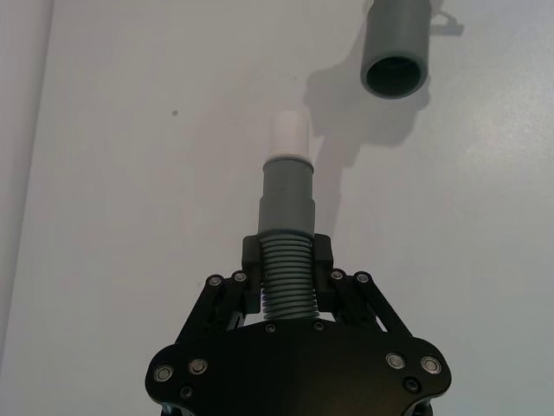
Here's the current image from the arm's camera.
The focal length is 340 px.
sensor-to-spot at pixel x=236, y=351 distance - 3.9 inches
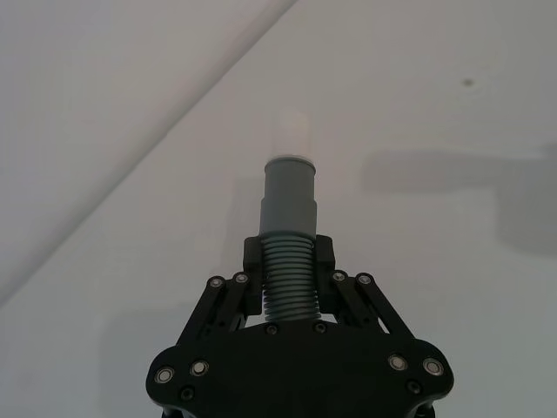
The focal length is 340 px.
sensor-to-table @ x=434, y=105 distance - 9.4 inches
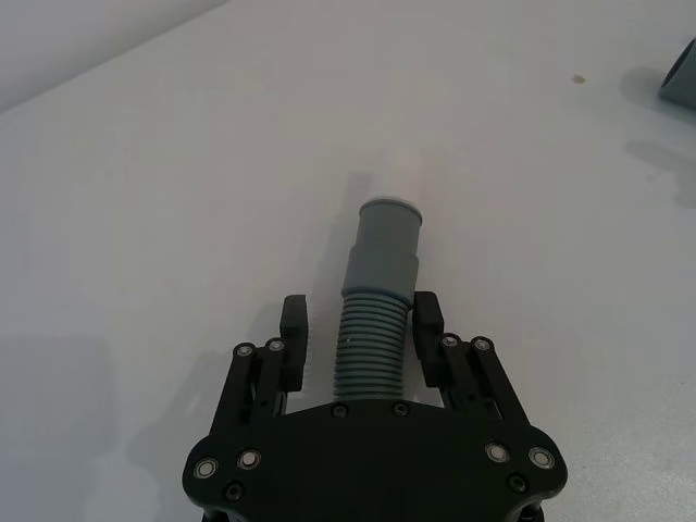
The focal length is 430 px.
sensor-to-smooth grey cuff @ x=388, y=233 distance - 6.6 inches
